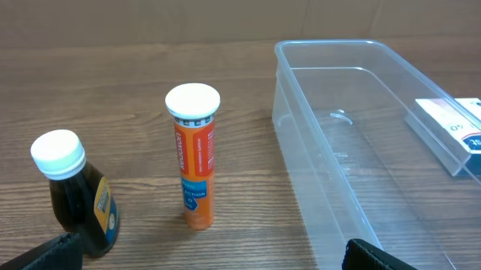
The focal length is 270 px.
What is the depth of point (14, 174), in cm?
30.5
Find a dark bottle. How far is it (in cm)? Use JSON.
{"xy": [85, 207], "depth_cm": 19.5}
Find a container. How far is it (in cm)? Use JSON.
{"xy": [381, 196], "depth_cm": 28.2}
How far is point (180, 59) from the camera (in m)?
0.511
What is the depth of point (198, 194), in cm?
21.4
